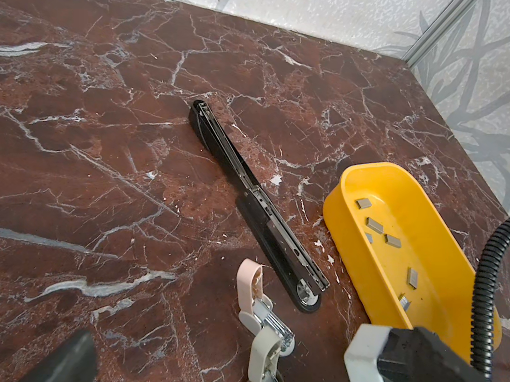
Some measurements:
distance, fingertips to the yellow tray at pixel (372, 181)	16.8 inches
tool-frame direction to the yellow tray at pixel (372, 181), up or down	down
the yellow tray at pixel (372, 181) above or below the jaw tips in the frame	above
